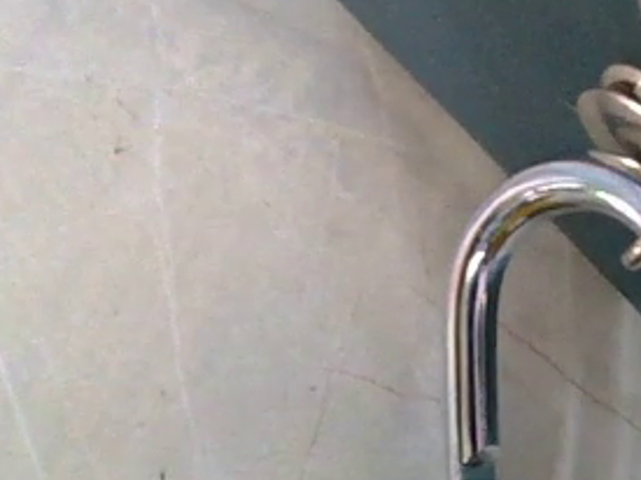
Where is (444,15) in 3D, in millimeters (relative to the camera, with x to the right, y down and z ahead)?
(12, -22, 91)

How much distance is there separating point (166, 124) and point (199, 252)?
1.7cm

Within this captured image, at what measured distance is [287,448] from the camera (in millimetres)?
108

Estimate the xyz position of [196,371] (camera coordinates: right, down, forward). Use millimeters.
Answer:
(-14, 16, 111)

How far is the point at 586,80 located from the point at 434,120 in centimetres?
4.3

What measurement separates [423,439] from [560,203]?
4.3cm

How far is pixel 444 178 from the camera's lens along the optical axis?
0.113 meters

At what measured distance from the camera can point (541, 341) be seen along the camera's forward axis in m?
0.108

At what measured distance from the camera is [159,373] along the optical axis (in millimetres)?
112

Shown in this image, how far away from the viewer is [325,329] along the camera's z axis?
0.364ft

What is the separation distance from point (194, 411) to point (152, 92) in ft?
0.131

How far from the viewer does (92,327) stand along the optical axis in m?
0.114

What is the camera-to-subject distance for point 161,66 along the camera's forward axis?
0.120 m

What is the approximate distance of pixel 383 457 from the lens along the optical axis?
0.107 meters

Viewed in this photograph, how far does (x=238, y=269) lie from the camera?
114 mm

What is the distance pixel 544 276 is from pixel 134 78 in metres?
0.056

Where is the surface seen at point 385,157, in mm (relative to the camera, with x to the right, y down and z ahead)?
(8, -10, 115)

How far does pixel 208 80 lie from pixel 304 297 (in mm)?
30
